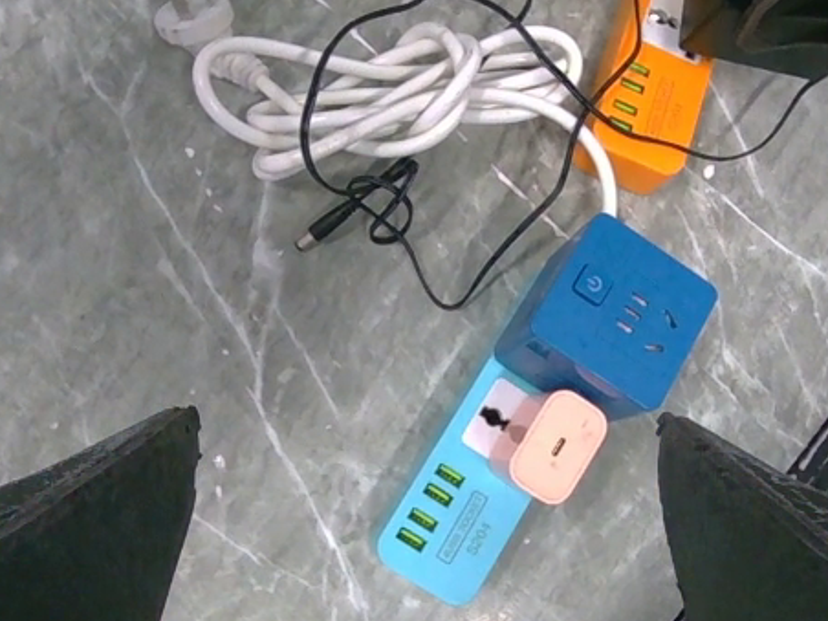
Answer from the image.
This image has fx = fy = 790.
Of two statements, 'the blue plug at 598,339 is left of the centre' and 'the blue plug at 598,339 is right of the centre', which is false, the first or the second?
The first

Suppose the image is rotated 180 degrees. Which of the teal power strip at 462,504 or the blue plug at 598,339 would end up nearer the top edge?
The teal power strip

Would it be wrong to say the blue plug at 598,339 is in the right half of the picture?
No

